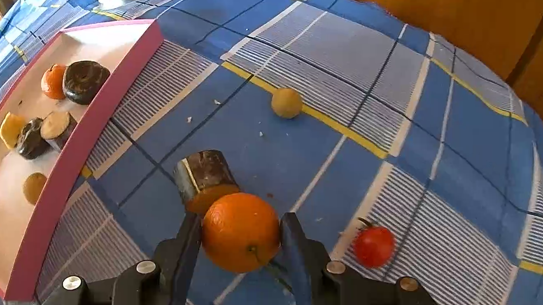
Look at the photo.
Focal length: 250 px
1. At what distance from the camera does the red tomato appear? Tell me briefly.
Somewhere near 123 millimetres.
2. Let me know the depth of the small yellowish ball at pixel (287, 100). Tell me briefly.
182 millimetres from the camera.
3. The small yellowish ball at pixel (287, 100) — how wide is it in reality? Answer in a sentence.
I'd estimate 23 millimetres.
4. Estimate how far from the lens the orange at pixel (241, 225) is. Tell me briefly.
Looks like 114 millimetres.
